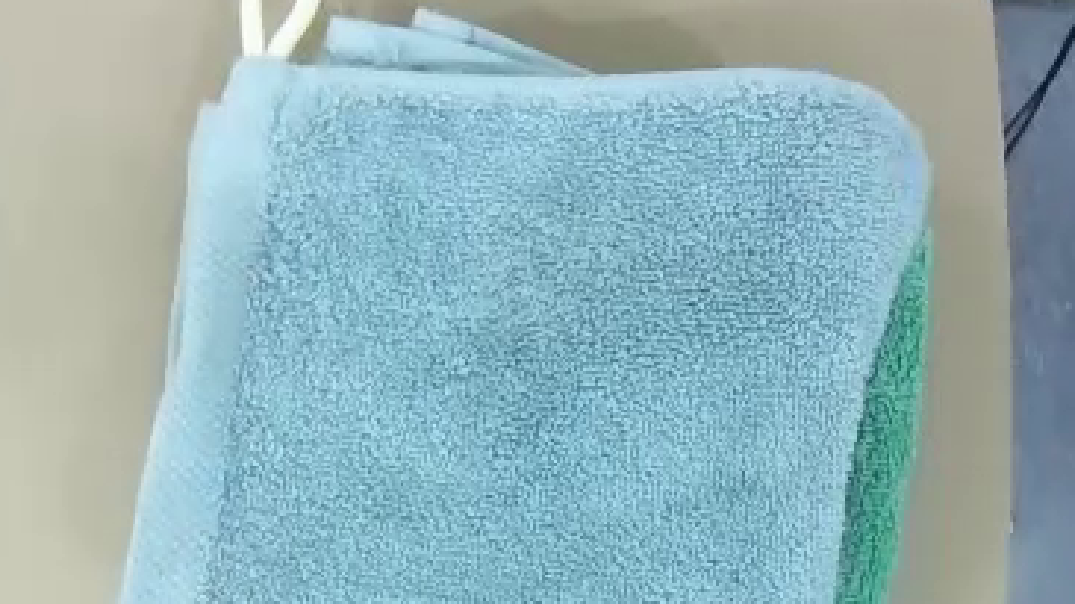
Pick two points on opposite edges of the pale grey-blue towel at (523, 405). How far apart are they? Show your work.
Physical size ≈ 19.4 cm
Opposite edges: (172, 354), (912, 463)
Apparent size = √((912 − 172)² + (463 − 354)²) = 748 px
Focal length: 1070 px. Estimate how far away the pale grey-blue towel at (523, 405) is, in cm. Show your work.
Depth = focal length × physical size ÷ apparent size = 1070 × 19.4 ÷ 748 = 27.8 cm
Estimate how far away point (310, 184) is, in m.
0.25
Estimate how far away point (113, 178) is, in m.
0.29
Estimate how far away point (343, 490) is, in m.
0.25
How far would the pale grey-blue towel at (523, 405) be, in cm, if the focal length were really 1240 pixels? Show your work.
Depth = focal length × physical size ÷ apparent size = 1240 × 19.4 ÷ 748 = 32.2 cm
